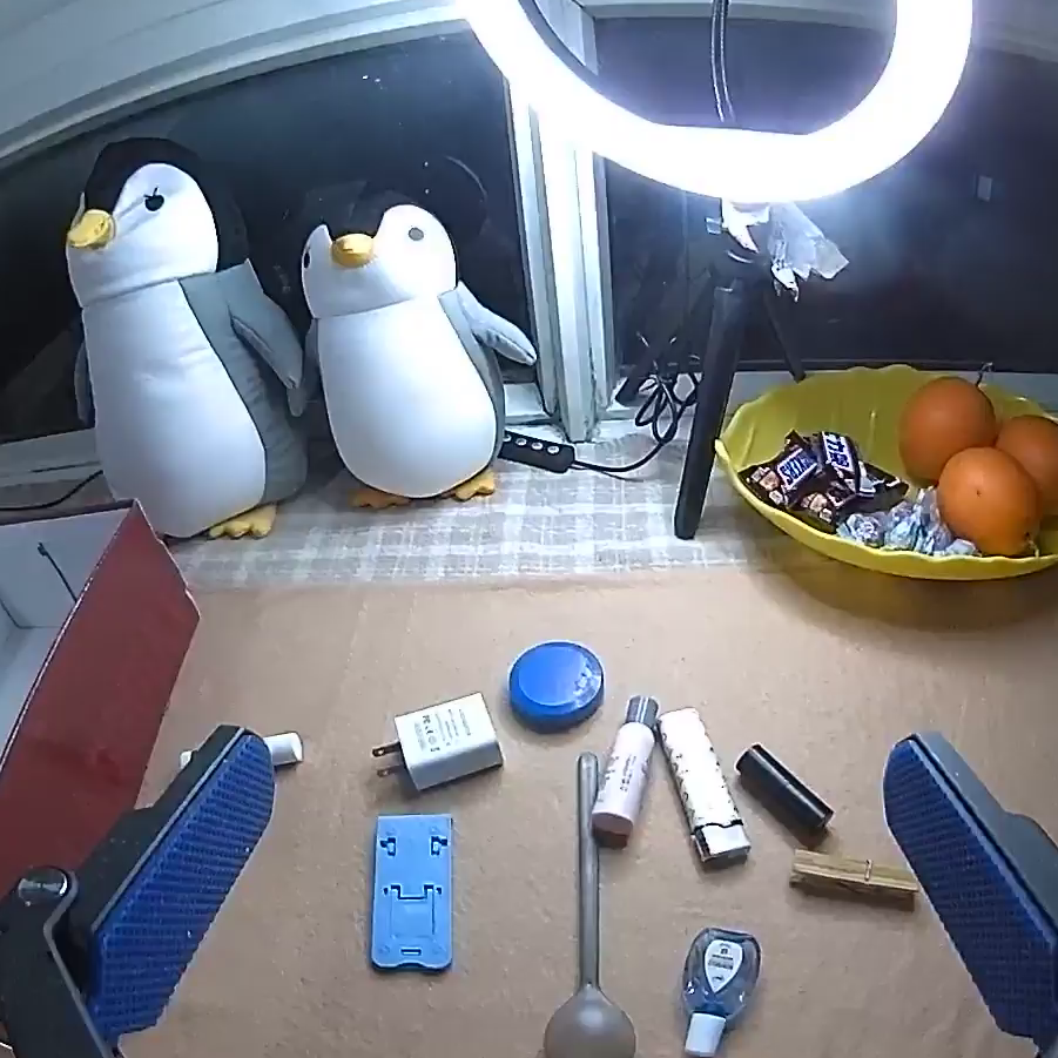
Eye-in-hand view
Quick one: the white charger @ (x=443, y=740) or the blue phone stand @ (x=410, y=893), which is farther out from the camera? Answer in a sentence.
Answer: Of the blue phone stand @ (x=410, y=893) and the white charger @ (x=443, y=740), the more remote from the camera is the white charger.
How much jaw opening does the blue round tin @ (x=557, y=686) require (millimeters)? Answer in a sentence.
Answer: The breadth of the blue round tin @ (x=557, y=686) is about 52 mm.
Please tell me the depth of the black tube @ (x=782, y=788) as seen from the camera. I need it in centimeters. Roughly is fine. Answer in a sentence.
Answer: From the viewpoint of this photo, the black tube @ (x=782, y=788) is 32 cm away.
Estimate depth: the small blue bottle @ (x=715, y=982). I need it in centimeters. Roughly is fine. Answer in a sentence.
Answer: Relative to the camera, the small blue bottle @ (x=715, y=982) sits at a depth of 25 cm.
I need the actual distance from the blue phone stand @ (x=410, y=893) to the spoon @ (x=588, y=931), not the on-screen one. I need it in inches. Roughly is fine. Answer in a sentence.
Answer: The actual distance between the blue phone stand @ (x=410, y=893) and the spoon @ (x=588, y=931) is close to 3 in.
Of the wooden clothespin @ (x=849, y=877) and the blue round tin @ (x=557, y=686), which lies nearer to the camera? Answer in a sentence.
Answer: Of the two, the wooden clothespin @ (x=849, y=877) and the blue round tin @ (x=557, y=686), the one nearest the camera is the wooden clothespin.
